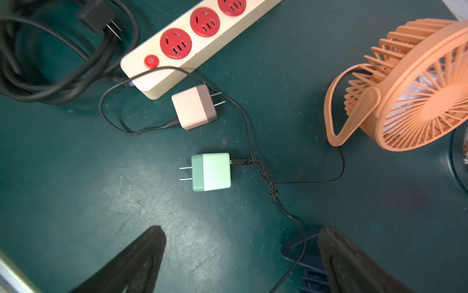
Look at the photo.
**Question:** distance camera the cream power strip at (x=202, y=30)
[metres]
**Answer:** 0.209 metres

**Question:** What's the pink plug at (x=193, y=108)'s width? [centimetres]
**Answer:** 4.4 centimetres

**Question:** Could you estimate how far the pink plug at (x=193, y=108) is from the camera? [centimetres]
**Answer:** 19.7 centimetres

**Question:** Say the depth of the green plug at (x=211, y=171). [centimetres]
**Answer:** 19.6 centimetres

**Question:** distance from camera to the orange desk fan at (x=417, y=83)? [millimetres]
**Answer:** 150 millimetres

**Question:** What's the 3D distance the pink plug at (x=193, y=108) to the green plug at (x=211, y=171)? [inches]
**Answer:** 2.9 inches

